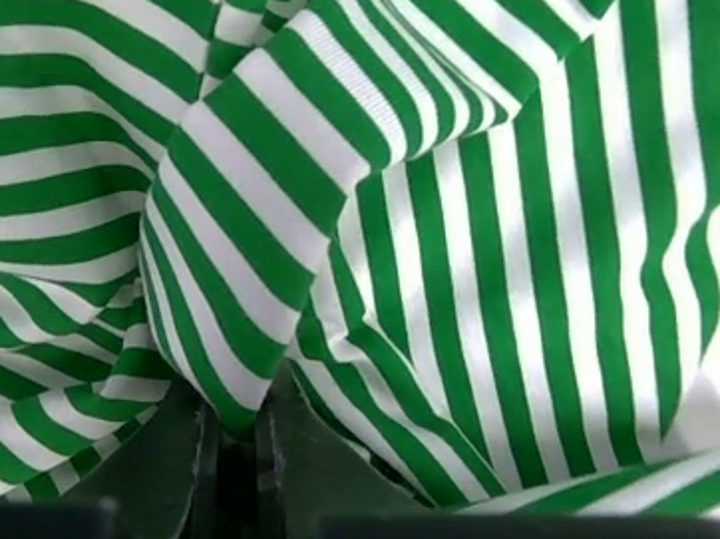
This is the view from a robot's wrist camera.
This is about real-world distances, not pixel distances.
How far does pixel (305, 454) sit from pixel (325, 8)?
In the real scene, pixel (325, 8) and pixel (305, 454) are separated by 6 cm, point to point.

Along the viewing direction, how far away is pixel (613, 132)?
The distance between the lens and pixel (613, 132) is 14 cm.

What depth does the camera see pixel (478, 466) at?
Pixel (478, 466) is at a depth of 16 cm.

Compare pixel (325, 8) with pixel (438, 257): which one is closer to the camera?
Of the two, pixel (325, 8) and pixel (438, 257), the one nearest the camera is pixel (325, 8).

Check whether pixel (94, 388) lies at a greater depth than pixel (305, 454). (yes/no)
Yes.

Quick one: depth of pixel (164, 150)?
Pixel (164, 150) sits 13 cm from the camera.

